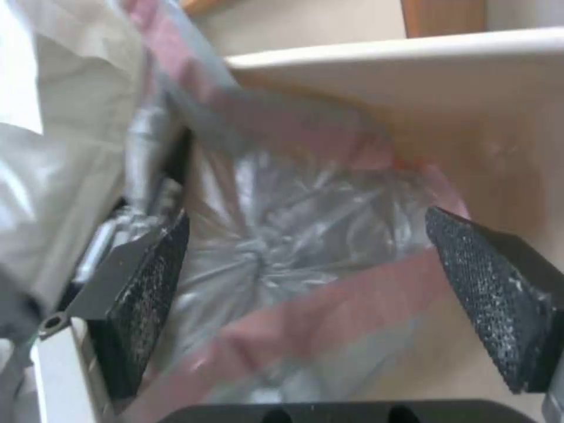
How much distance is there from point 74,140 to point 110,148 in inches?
2.25

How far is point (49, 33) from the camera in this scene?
1.217ft

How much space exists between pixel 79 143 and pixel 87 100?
0.170 feet

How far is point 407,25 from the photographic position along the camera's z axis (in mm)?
328

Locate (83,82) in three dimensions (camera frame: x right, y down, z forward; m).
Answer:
(-0.297, -0.144, 0.421)

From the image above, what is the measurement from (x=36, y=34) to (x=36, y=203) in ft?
0.580

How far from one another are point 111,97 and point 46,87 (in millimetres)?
93

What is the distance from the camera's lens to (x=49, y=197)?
42.5cm

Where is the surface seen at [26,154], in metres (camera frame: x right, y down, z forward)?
(-0.360, -0.059, 0.395)

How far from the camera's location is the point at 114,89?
462 mm

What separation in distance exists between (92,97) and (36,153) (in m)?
0.097

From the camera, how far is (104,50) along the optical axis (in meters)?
0.430

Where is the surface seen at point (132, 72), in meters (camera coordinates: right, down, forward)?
(-0.244, -0.169, 0.459)

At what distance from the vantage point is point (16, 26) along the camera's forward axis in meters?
0.348

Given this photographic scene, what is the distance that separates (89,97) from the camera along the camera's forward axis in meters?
0.435

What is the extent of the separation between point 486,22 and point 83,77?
2.418 feet

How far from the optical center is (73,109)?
419 mm

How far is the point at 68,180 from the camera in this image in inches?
17.30
